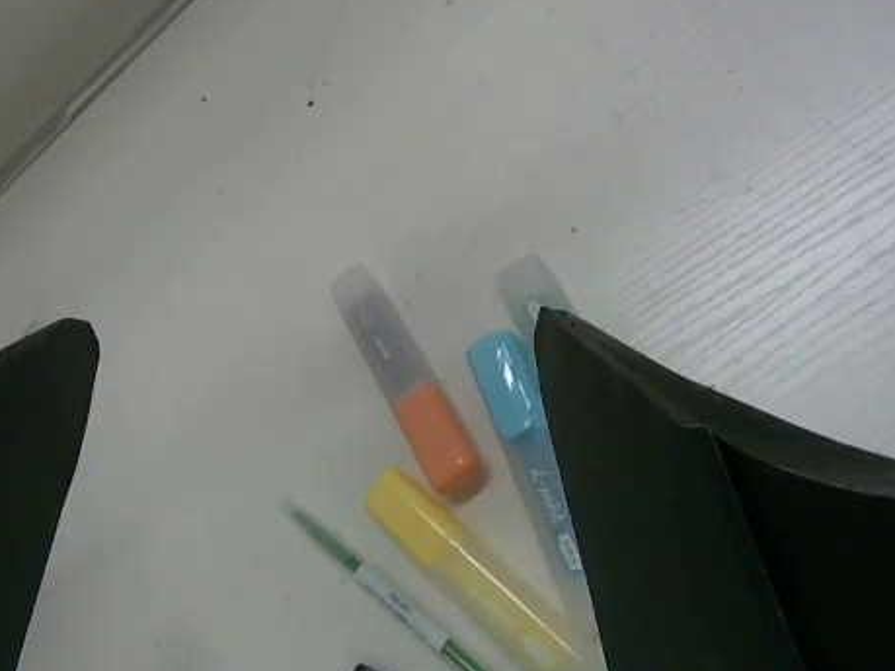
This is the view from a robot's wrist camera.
Please, the length of the orange highlighter located at <429, 422>? Measure in m. -> Approx. 0.122 m
Identify the one closer to the camera: the thin green pen or the yellow highlighter located at <535, 634>. -> The yellow highlighter
